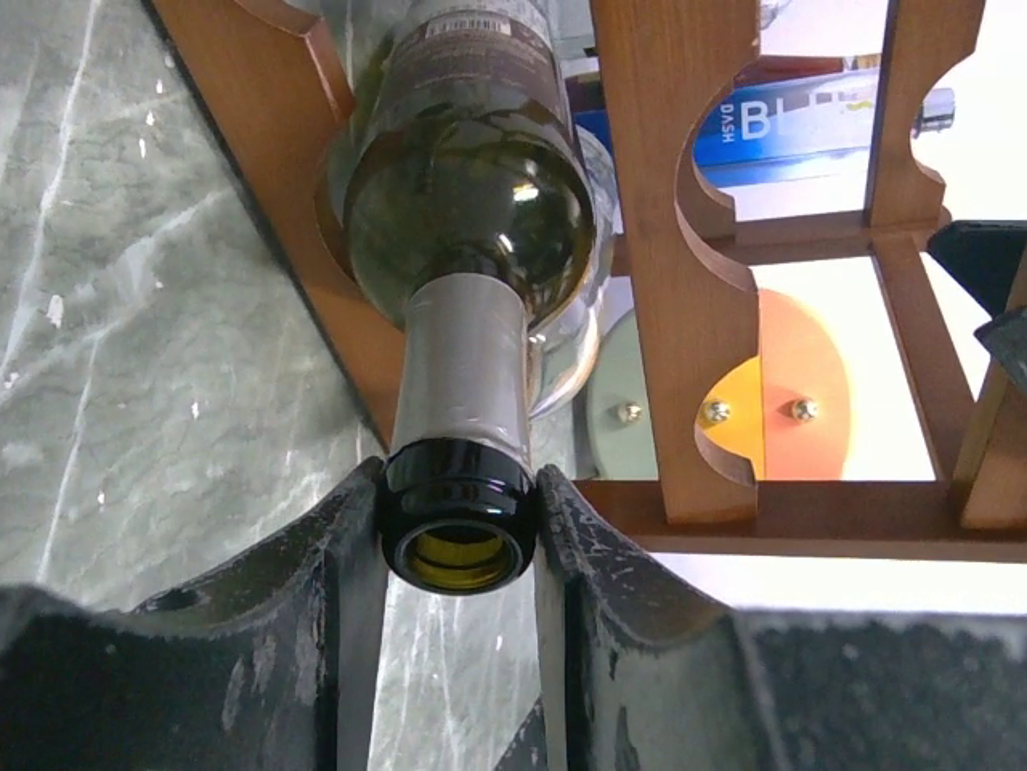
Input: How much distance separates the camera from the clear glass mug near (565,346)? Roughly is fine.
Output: 31 cm
